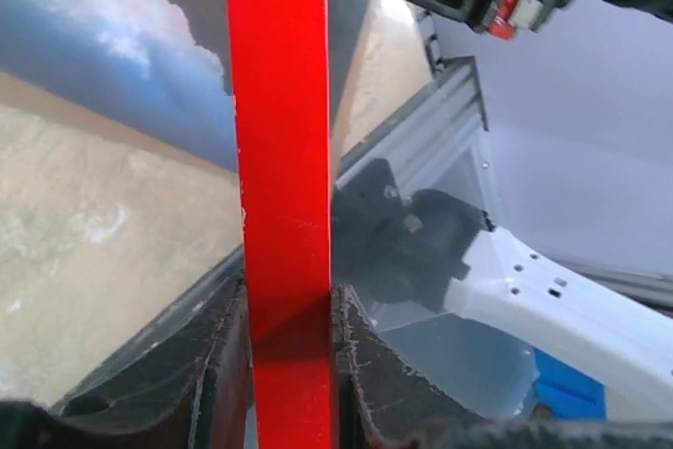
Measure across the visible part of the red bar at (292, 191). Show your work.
True size ≈ 1.9 cm
Opposite edges: (241, 193), (330, 190)
Size in the image = √((330 − 241)² + (193 − 190)²) = 89 px
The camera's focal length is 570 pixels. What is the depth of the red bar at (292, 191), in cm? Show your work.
Depth = focal length × true size ÷ size in the image = 570 × 1.9 ÷ 89 = 12.2 cm
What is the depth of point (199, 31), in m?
0.41
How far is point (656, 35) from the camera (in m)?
0.54
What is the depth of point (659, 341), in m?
0.37
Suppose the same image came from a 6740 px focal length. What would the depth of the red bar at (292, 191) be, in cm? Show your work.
Depth = focal length × true size ÷ size in the image = 6740 × 1.9 ÷ 89 = 143.9 cm
